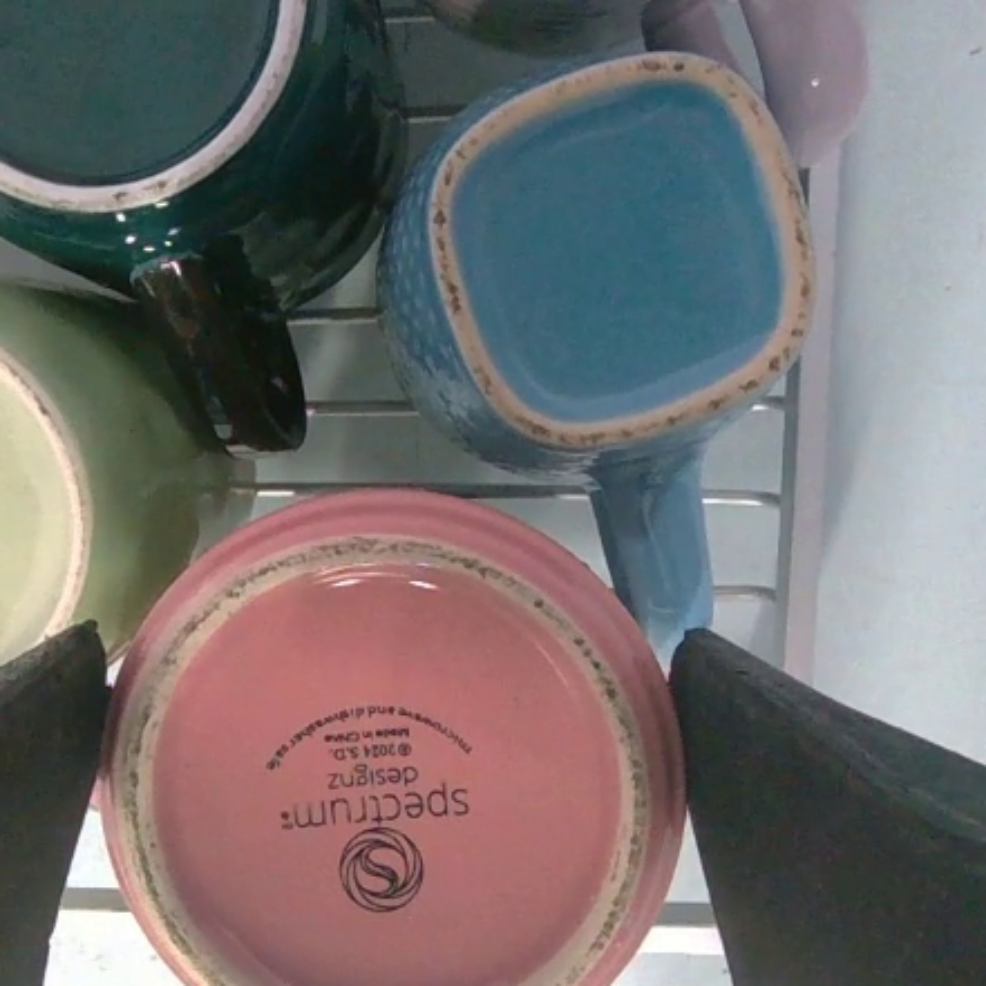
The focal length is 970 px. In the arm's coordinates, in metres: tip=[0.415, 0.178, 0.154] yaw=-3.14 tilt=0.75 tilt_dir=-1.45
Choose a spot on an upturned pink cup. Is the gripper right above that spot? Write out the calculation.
Upturned pink cup: pixel (390, 783)
Going straight down, the gripper lands at: (387, 646)
Error right in the picture ≈ 0.002 m
Error up in the picture ≈ -0.013 m
Picture right, in the arm's axes = (cos(yaw), sin(yaw)) = (cos(-3.14), sin(-3.14)) = (-1.000, -0.002)
Picture up, in the arm's axes = (-sin(yaw), cos(yaw)) = (0.002, -1.000)
Move = error right × picture right + error up × picture up = 0.002 × (-1.000, -0.002) + (-0.013) × (0.002, -1.000) = (-0.002, 0.013) m
New position = tip + move = (0.415, 0.178) + (-0.002, 0.013) = (0.413, 0.191) m
Length of the move = √((-0.002)² + 0.013²) = 0.013 m
Lined up (within 0.02 m)? 0.013 < 0.02, so yes
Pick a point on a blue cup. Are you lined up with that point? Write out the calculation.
Blue cup: pixel (604, 247)
Going straight down, the gripper lands at: (387, 646)
Error right in the picture ≈ 0.030 m
Error up in the picture ≈ 0.059 m
Picture right, in the arm's axes = (cos(yaw), sin(yaw)) = (cos(-3.14), sin(-3.14)) = (-1.000, -0.002)
Picture up, in the arm's axes = (-sin(yaw), cos(yaw)) = (0.002, -1.000)
Move = error right × picture right + error up × picture up = 0.030 × (-1.000, -0.002) + 0.059 × (0.002, -1.000) = (-0.030, -0.059) m
New position = tip + move = (0.415, 0.178) + (-0.030, -0.059) = (0.385, 0.119) m
Length of the move = √((-0.030)² + (-0.059)²) = 0.066 m
Lined up (within 0.02 m)? 0.066 ≥ 0.02, so no
